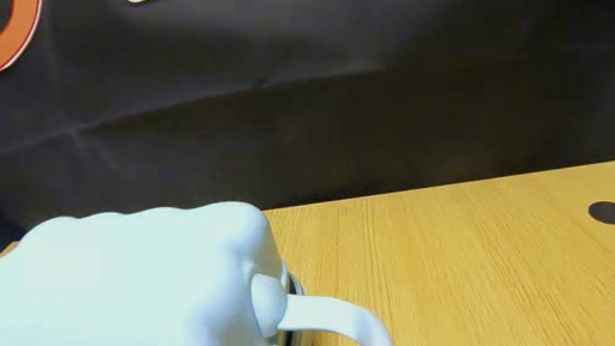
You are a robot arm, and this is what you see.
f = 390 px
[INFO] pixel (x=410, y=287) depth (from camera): 30.7 cm
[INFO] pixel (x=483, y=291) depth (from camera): 27.8 cm
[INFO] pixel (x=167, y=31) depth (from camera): 41.8 cm
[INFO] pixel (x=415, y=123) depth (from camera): 44.1 cm
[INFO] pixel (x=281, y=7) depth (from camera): 39.9 cm
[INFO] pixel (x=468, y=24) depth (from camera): 38.3 cm
